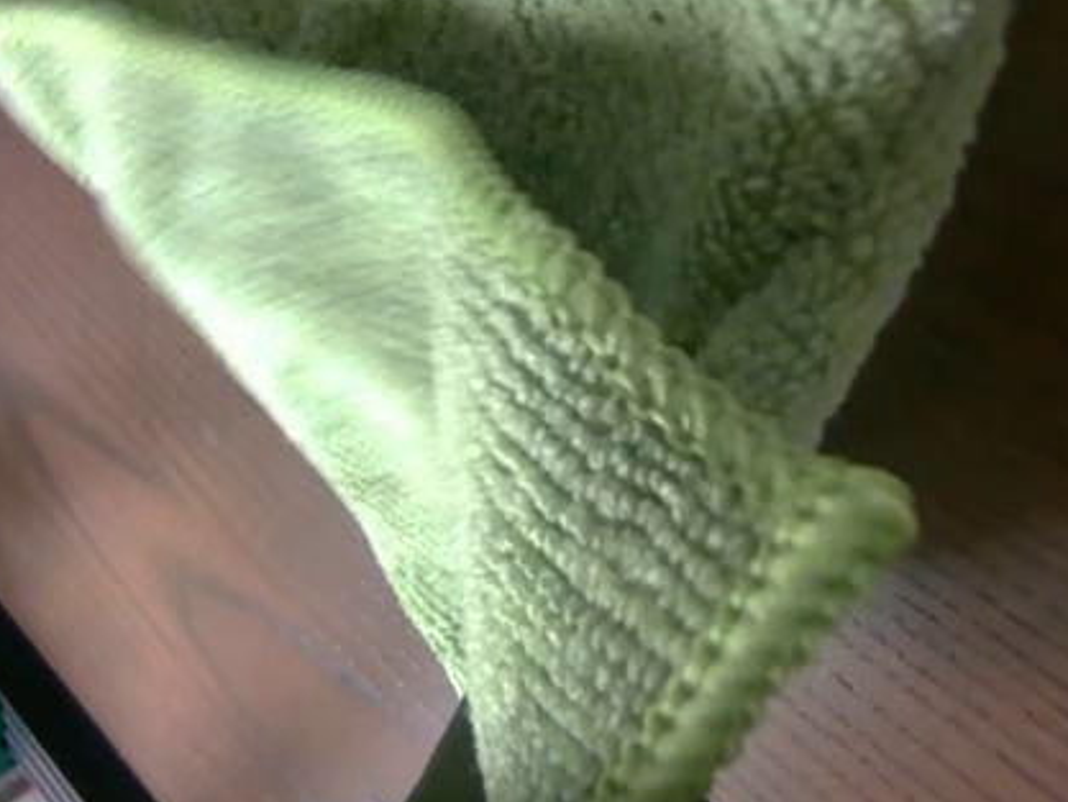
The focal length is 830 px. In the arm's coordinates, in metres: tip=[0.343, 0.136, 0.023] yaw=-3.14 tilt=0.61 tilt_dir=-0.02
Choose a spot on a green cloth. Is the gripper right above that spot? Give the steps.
Green cloth: at (490, 231)
Spot straight below the gripper: (685, 537)
Offset right in the image ≈ -0.010 m
Offset up in the image ≈ 0.051 m
Image right, in the arm's axes = (cos(yaw), sin(yaw)) = (cos(-3.14), sin(-3.14)) = (-1.000, -0.002)
Image up, in the arm's axes = (-sin(yaw), cos(yaw)) = (0.002, -1.000)
Move = offset right · image right + offset up · image up = -0.010 · (-1.000, -0.002) + 0.051 · (0.002, -1.000) = (0.010, -0.051) m
New position = tip + move = (0.343, 0.136) + (0.010, -0.051) = (0.353, 0.085) m
Distance to move = √(0.010² + (-0.051)²) = 0.052 m
Lined up (within 0.02 m)? 0.052 ≥ 0.02, so no
